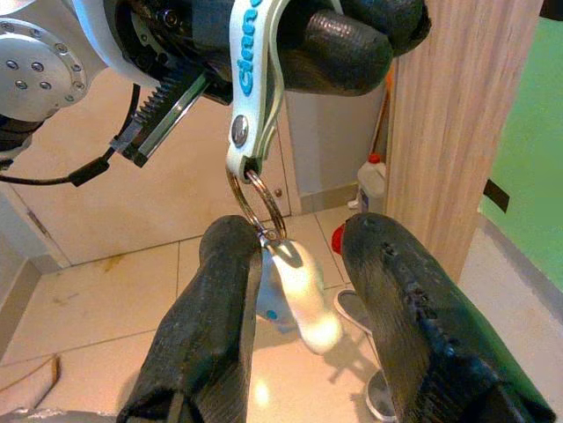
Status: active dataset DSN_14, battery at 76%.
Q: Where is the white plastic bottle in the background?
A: The white bottle is on the floor, next to the wooden panel.
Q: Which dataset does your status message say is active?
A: DSN_14
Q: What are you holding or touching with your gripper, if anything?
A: A keychain with a strap
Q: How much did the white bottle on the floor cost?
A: I can't tell from the photo
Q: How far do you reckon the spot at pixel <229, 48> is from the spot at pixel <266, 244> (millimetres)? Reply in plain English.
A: About 58 millimetres apart.
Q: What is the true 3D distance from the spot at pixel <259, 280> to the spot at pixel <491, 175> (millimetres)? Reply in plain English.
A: About 324 millimetres.
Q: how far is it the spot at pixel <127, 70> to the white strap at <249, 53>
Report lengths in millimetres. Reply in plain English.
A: Approximately 78 millimetres.
